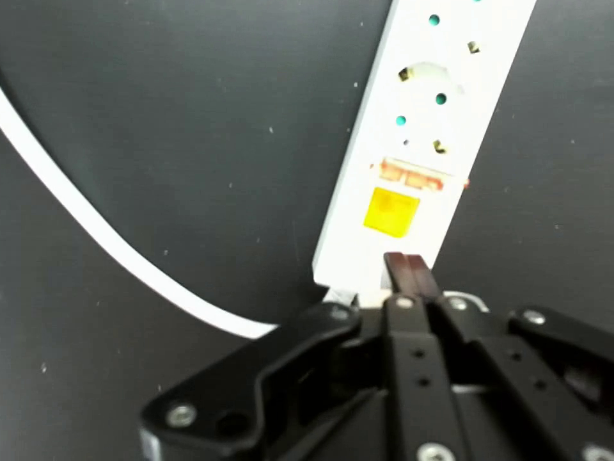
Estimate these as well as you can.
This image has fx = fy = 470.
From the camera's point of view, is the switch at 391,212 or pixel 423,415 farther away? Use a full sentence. Comparing how far pixel 423,415 and the switch at 391,212 are from the camera, the farther is the switch at 391,212.
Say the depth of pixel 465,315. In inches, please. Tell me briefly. From the lens, pixel 465,315 is about 4.8in away.
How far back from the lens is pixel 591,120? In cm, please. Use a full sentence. Seen from the camera, pixel 591,120 lies at a depth of 22.0cm.
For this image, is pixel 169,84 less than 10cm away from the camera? nope
